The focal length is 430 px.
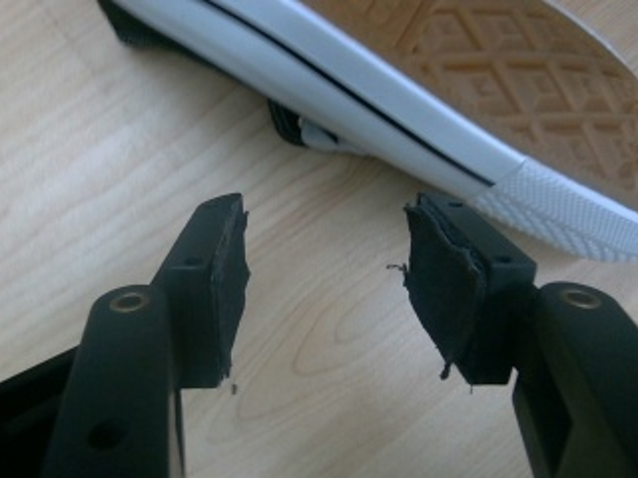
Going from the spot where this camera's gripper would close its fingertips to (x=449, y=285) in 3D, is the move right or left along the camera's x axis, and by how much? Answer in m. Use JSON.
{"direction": "right", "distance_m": 0.023}

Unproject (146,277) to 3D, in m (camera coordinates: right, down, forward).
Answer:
(-0.074, 0.017, 0.182)

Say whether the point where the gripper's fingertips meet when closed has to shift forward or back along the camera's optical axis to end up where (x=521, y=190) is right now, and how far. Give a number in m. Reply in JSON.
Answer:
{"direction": "forward", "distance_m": 0.021}

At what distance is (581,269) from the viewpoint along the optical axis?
19.4 centimetres

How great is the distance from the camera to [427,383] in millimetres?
184

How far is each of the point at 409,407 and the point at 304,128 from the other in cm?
12.5

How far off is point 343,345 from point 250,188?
3.11 inches

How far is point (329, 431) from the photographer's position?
17.9 centimetres

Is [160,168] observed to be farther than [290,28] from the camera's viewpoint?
Yes

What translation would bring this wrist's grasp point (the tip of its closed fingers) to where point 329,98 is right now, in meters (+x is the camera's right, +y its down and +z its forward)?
(-0.002, -0.042, 0.012)

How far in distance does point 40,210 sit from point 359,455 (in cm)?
17.1

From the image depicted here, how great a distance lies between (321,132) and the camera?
17.6 centimetres

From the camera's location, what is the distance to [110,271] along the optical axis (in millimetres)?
181

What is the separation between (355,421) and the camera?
0.591ft

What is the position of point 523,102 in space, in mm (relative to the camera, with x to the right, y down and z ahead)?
(63, -42, 135)

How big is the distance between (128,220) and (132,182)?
17mm

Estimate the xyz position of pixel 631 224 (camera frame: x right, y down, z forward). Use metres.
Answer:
(0.098, -0.005, 0.139)

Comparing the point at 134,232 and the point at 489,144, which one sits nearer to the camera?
the point at 489,144

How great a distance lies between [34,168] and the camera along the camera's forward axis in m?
0.184

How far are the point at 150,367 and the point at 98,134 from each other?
6.31 inches

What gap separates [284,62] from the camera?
119 millimetres

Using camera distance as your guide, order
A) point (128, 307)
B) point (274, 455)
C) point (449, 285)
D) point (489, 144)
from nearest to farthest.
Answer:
1. point (128, 307)
2. point (449, 285)
3. point (489, 144)
4. point (274, 455)

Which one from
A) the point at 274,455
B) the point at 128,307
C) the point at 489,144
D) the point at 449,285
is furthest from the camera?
the point at 274,455

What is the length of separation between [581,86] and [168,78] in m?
0.164

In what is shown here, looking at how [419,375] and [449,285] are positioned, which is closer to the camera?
[449,285]

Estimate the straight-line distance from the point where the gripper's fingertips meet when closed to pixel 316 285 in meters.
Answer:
0.077

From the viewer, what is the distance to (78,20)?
193 millimetres
